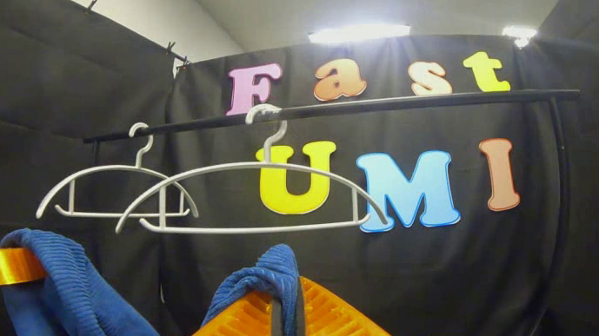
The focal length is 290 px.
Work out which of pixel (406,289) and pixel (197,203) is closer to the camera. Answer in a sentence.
Of pixel (406,289) and pixel (197,203), the lower depth value goes to pixel (406,289).
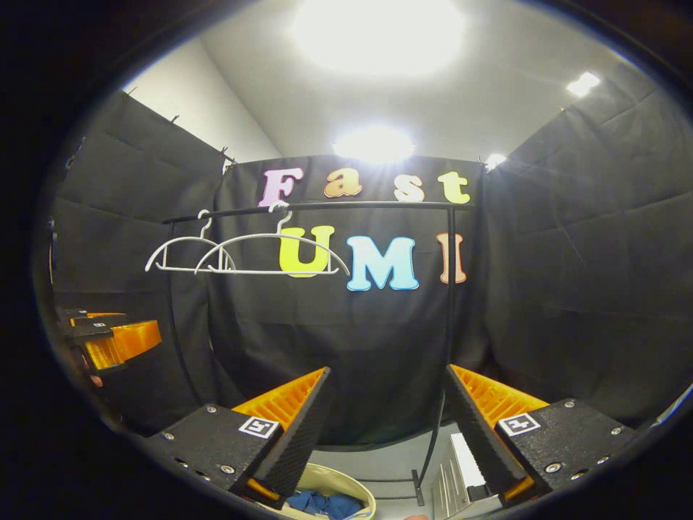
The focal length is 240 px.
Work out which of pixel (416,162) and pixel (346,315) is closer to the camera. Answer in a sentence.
Of pixel (416,162) and pixel (346,315), the lower depth value goes to pixel (346,315).
